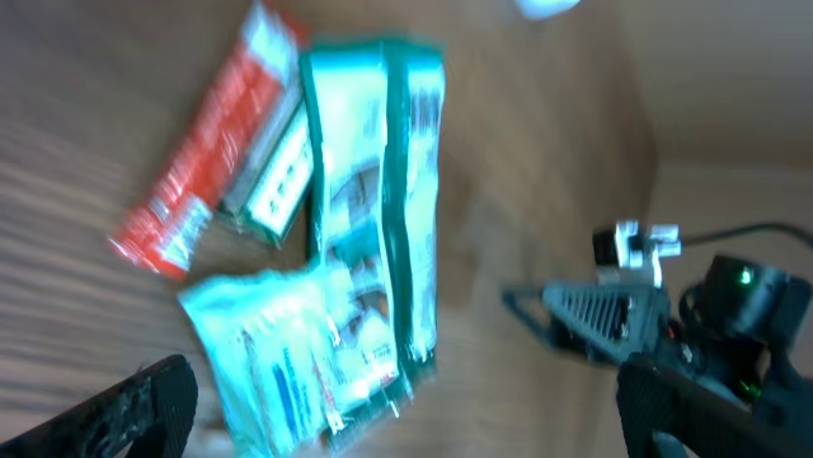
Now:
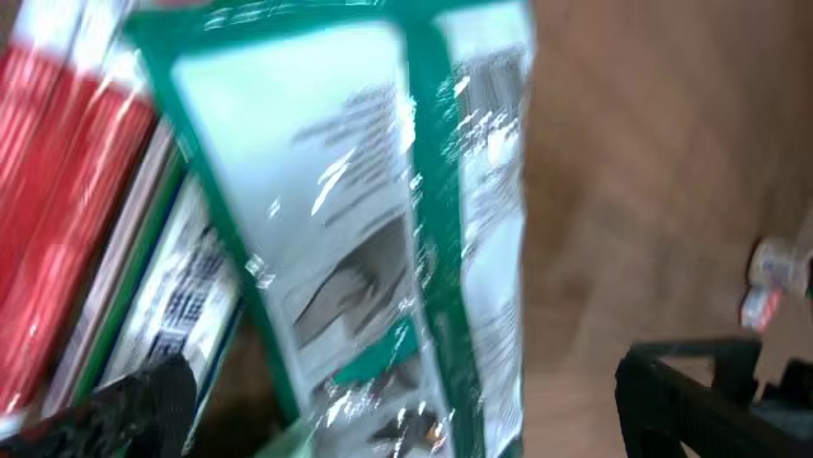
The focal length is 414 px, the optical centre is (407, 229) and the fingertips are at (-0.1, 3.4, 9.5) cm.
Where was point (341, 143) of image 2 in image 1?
[361, 120]
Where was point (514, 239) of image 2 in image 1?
[432, 197]
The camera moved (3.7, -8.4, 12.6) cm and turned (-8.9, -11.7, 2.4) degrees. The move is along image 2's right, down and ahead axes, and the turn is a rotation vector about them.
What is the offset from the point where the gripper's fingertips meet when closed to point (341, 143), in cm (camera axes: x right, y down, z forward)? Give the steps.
In image 1: (361, 120)
Lens distortion: small
With the camera's turn undone = (361, 120) rotated by (8.9, 11.7, -2.4) degrees = (440, 48)
Disparity in x = 440 - 341 = 99 px
Pixels from centre = 440 - 407 = 33 px
Depth = (focal length * move right - pixels from centre * move ahead) / disparity = (414 * 3.7 - 33 * 12.6) / 99 = (1531.8 - 415.8) / 99 = 1116 / 99 = 11.3 cm
Right of the camera = (x - centre x) * depth / focal length = (341 - 407) * 11.3 / 414 = -1.8 cm
Down from the camera = (y - centre y) * depth / focal length = (143 - 229) * 11.3 / 414 = -2.3 cm
Offset = (right, down, depth) - fingertips = (-1.8, -2.3, 11.3) - (-0.1, 3.4, 9.5) = (-1.7, -5.7, 1.8) cm
Between the fingers? no
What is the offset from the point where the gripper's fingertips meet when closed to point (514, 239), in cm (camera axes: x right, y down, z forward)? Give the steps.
In image 1: (432, 197)
Lens distortion: small
With the camera's turn undone = (432, 197) rotated by (8.9, 11.7, -2.4) degrees = (518, 126)
Disparity in y = 126 - 239 = -113 px
Pixels from centre = 126 - 229 = -103 px
Depth = (focal length * move down - pixels from centre * move ahead) / disparity = (414 * (-8.4) - (-103) * 12.6) / (-113) = (-3477.6 - (-1297.8)) / (-113) = -2179.8 / (-113) = 19.3 cm
Right of the camera = (x - centre x) * depth / focal length = (514 - 407) * 19.3 / 414 = 5.0 cm
Down from the camera = (y - centre y) * depth / focal length = (239 - 229) * 19.3 / 414 = 0.5 cm
Offset = (right, down, depth) - fingertips = (5.0, 0.5, 19.3) - (-0.1, 3.4, 9.5) = (5.1, -2.9, 9.8) cm
Between the fingers? no
